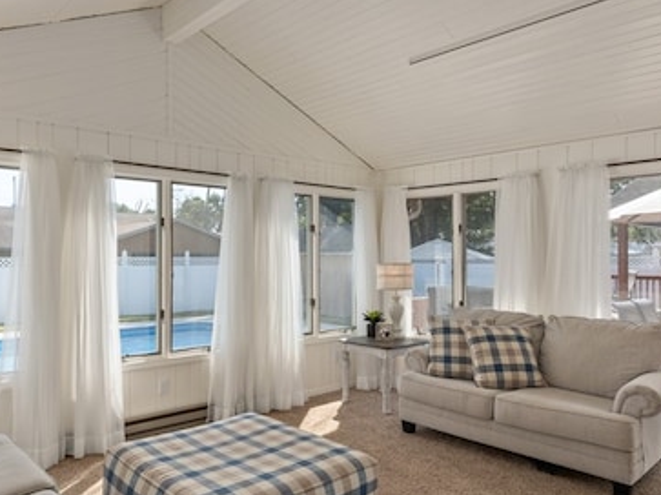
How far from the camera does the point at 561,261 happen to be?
487cm

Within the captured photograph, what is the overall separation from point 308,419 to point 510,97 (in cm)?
314

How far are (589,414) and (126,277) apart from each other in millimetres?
3393

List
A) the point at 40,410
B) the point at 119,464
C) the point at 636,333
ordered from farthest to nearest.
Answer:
the point at 636,333
the point at 40,410
the point at 119,464

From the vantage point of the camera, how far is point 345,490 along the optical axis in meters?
2.42

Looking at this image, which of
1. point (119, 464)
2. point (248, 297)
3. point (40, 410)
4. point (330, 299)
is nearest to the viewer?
point (119, 464)

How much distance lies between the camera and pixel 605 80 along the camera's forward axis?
13.7 feet

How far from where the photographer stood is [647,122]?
4527 millimetres

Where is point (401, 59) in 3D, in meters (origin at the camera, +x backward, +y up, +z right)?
(-4.37, 1.48, 0.53)

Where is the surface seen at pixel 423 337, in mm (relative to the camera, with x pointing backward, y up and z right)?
(-5714, -926, 911)

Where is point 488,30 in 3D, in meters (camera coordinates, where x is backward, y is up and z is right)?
(-3.89, 1.49, 1.05)

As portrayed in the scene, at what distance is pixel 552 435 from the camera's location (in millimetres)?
3674

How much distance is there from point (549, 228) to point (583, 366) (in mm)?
1371

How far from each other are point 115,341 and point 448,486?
2.49 metres

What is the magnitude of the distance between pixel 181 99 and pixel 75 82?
3.00 feet

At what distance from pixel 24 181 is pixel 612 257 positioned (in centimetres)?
458

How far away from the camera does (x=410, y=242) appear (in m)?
6.09

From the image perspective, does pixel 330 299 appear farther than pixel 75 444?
Yes

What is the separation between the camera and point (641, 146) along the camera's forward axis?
4.63 meters

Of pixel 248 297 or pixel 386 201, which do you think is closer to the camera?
pixel 248 297

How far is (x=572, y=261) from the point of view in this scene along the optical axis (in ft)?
15.7

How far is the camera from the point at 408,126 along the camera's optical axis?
207 inches

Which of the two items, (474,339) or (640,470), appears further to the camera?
(474,339)
